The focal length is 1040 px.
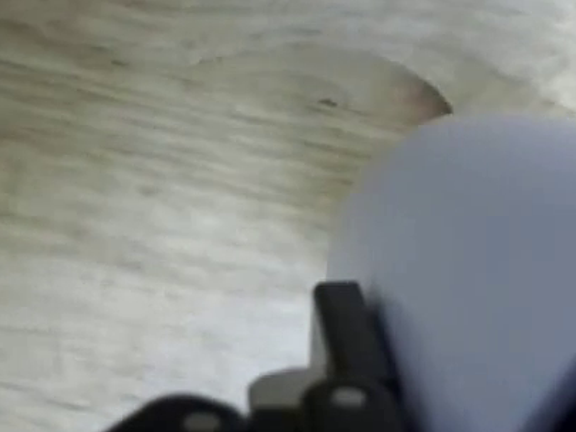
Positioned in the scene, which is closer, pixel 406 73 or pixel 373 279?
pixel 373 279

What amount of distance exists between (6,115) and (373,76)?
99 mm

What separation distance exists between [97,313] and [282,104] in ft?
0.25

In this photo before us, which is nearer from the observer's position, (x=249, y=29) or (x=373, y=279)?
(x=373, y=279)

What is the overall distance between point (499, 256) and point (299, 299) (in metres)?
0.16

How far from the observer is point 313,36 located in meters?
0.28

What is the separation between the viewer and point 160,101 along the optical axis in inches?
10.96

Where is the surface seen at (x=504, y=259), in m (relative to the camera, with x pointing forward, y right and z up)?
(0.134, 0.027, -0.006)

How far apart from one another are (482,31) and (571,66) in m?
0.03

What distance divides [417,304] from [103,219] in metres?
0.15

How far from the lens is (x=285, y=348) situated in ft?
0.97

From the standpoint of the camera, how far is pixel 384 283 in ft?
0.57

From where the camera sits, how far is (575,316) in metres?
0.11

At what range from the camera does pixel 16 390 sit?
28.8cm

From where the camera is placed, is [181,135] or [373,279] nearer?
[373,279]

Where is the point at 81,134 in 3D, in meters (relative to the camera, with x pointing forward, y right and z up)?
(0.278, -0.056, 0.022)

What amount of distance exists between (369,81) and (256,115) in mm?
31

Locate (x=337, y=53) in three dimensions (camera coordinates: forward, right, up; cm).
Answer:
(28.2, 1.3, 4.3)

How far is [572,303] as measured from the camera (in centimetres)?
11.4

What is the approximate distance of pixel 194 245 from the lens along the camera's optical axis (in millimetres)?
286

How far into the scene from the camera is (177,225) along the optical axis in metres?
0.28
